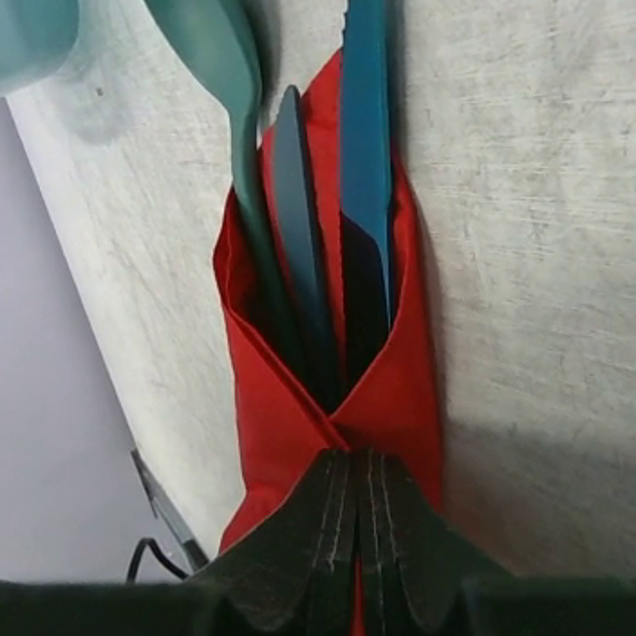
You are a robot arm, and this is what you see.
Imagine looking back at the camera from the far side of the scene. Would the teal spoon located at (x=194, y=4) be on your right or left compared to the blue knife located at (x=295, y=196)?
right
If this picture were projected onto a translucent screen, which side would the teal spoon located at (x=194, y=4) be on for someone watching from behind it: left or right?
right
